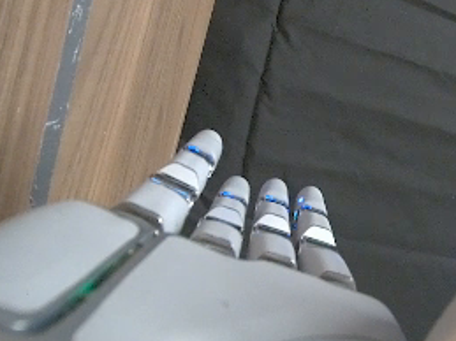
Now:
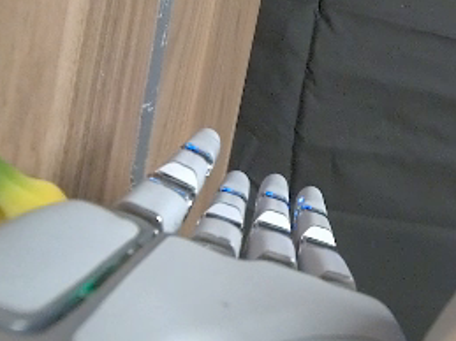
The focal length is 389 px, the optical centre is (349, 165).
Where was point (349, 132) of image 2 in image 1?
[303, 148]
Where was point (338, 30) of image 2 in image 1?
[296, 45]
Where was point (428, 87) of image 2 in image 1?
[384, 107]
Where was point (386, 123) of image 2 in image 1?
[341, 141]
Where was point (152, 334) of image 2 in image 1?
on the gripper
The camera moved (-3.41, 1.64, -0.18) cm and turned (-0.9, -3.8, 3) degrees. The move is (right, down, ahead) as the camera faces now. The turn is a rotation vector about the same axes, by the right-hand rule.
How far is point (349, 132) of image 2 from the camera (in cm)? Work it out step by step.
Same point in image 1: (303, 148)
Lens distortion: small
Corrected for the turn = (303, 148) rotated by (0.9, 3.8, -3) degrees = (328, 144)
Parallax in x = 328 - 349 = -21 px
Pixels from centre = 328 - 349 = -21 px
Depth = (focal length * move right - pixels from centre * move ahead) / parallax = (389 * (-3.41) - (-21) * (-0.18)) / (-21) = (-1326.49 - 3.78) / (-21) = -1330.27 / (-21) = 63.3 cm
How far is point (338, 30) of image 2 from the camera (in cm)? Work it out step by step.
Same point in image 1: (296, 45)
Lens distortion: small, but non-square pixels can throw off triangulation
Depth by eye ~ 59.5 cm
